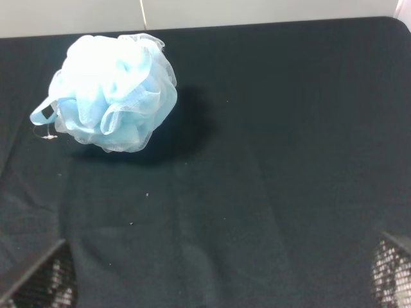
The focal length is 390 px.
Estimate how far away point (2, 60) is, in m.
0.595
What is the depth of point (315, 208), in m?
0.413
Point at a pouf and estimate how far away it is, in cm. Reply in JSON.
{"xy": [112, 92], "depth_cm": 41.0}
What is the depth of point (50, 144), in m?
0.483
